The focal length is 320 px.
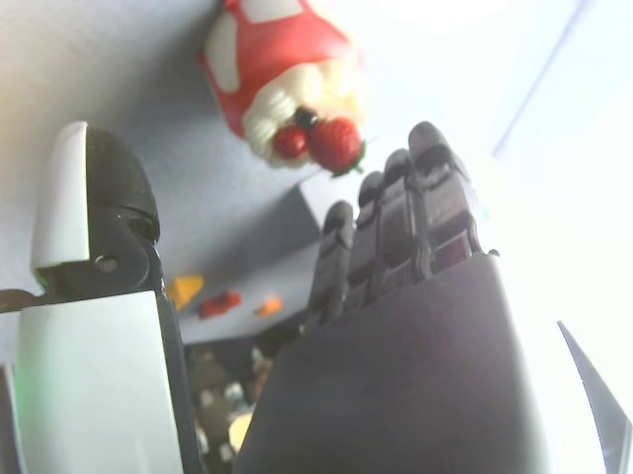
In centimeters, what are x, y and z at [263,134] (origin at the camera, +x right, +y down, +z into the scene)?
(-3.0, -4.7, 13.1)

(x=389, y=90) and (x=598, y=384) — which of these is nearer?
(x=389, y=90)

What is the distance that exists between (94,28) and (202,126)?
6.5 cm

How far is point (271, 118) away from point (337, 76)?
30 millimetres

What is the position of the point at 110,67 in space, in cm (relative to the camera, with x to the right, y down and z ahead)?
(-8.9, -7.2, 12.5)

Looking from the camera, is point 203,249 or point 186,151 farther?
point 203,249

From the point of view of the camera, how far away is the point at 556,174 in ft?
1.313

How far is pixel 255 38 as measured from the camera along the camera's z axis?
4.66 inches

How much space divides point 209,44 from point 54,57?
2.13 inches

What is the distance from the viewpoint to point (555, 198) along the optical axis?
0.426 m

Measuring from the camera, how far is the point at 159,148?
17.3cm

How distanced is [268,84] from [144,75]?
0.058 metres

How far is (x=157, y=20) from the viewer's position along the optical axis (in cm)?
11.9

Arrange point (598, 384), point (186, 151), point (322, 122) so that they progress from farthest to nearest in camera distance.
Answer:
1. point (598, 384)
2. point (186, 151)
3. point (322, 122)

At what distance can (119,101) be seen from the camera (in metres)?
0.140

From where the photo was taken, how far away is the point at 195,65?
0.465 feet

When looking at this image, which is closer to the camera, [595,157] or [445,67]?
[445,67]

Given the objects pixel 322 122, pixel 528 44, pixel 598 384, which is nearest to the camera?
pixel 322 122

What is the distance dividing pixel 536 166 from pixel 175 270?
0.439 m

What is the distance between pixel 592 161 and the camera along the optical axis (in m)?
0.357

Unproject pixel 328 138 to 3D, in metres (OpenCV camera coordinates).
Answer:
(-0.004, -0.046, 0.133)

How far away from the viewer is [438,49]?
0.214 m

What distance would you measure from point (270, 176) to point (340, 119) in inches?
4.91
